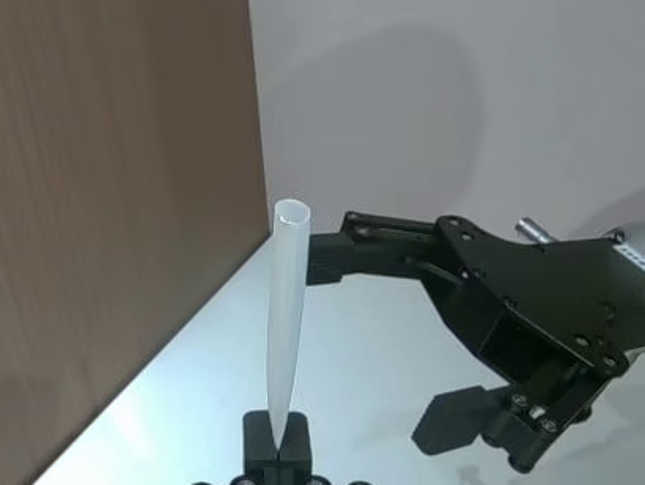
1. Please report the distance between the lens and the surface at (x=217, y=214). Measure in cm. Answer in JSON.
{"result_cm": 71.9}
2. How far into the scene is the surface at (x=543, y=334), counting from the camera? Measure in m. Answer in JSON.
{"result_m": 0.205}
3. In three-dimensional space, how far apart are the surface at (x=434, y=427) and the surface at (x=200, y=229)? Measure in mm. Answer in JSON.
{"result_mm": 541}
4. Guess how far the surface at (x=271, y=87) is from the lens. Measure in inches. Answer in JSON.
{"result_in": 29.3}
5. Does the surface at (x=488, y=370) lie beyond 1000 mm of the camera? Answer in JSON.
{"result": false}
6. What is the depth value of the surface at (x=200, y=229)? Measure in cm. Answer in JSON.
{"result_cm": 68.5}
